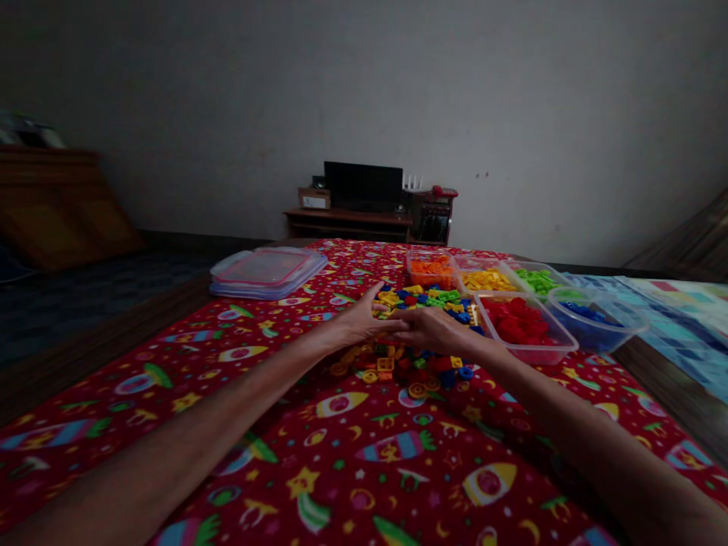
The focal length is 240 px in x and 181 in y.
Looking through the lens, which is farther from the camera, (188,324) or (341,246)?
(341,246)

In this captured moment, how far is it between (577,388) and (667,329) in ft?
3.455

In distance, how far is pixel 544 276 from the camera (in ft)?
1.793

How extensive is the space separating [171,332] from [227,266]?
18.8cm

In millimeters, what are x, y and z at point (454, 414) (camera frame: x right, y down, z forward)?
(101, 214, 248)

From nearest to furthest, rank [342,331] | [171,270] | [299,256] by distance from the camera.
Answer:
[342,331] → [299,256] → [171,270]

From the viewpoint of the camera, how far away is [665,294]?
940 mm

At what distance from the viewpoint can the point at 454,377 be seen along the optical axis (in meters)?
0.290

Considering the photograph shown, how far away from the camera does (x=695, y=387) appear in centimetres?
23.7

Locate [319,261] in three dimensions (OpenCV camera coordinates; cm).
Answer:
(-10.0, -3.7, 62.6)

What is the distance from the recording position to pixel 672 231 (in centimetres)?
142.6

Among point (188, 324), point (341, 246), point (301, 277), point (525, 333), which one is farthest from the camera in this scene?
point (341, 246)

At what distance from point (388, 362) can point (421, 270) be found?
0.876ft

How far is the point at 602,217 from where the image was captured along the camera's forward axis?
5.188 ft

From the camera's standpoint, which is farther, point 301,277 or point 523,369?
point 301,277

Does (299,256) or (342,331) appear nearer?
(342,331)

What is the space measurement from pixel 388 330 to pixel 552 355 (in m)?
0.253

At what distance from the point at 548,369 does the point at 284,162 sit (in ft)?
7.098

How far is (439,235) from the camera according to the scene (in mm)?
1560

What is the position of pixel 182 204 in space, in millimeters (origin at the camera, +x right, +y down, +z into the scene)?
(-1212, -627, 2062)

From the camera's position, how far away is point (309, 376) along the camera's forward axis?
0.324 meters

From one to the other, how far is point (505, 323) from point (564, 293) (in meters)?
0.247

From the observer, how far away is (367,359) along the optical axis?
1.124ft
